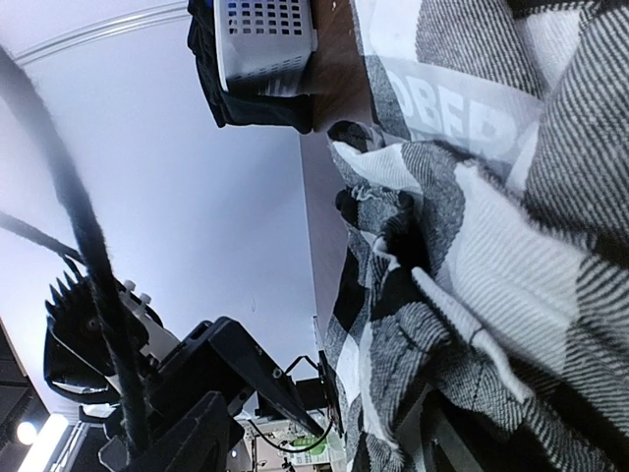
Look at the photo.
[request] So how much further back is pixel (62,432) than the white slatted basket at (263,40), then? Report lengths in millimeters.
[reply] 344 mm
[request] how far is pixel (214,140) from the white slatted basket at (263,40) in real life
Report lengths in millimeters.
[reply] 374 mm
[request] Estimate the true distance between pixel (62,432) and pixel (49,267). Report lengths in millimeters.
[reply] 507 mm
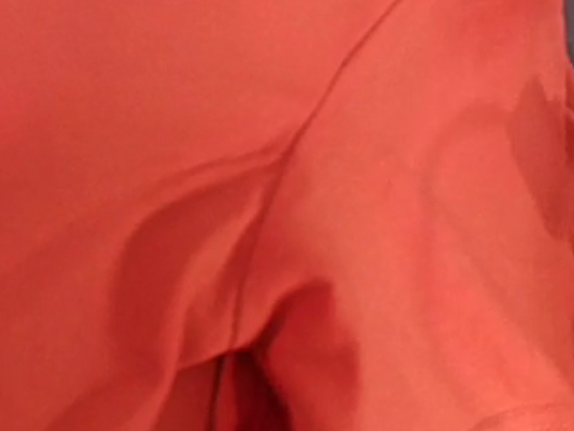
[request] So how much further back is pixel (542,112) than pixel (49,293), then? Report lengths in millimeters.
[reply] 107 mm
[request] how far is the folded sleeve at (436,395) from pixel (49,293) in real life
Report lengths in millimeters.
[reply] 89 mm
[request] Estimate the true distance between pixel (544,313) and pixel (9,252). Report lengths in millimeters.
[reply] 154 mm
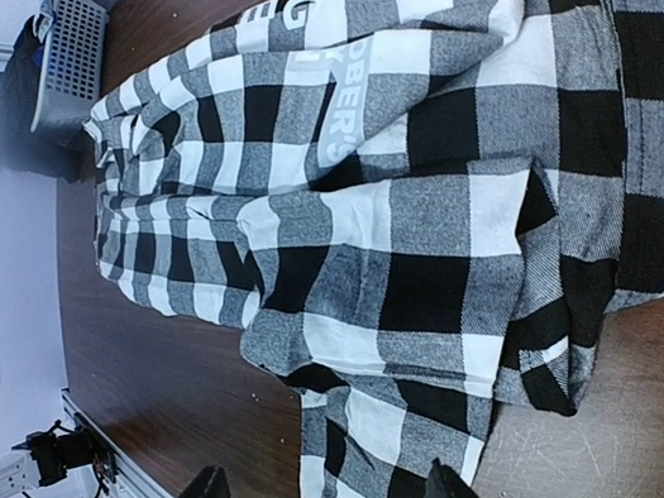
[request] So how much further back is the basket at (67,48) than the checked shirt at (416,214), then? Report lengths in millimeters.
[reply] 286 mm
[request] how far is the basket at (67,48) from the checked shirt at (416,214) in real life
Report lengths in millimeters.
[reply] 575 mm
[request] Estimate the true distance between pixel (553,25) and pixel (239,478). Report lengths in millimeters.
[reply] 406 mm
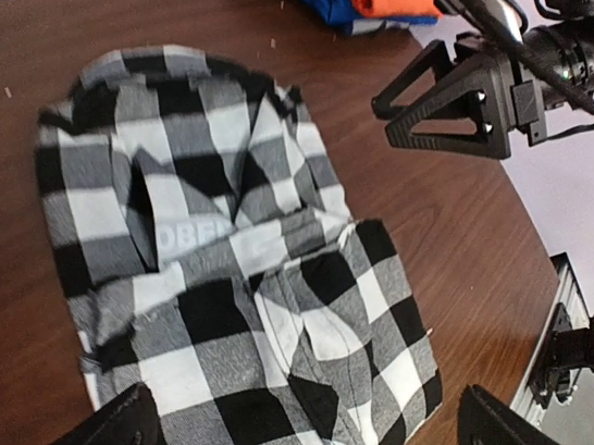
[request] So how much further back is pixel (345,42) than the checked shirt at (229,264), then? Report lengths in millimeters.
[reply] 207 mm
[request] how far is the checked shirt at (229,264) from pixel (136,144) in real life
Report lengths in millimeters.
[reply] 115 mm
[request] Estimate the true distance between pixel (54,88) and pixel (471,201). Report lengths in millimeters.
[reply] 503 mm
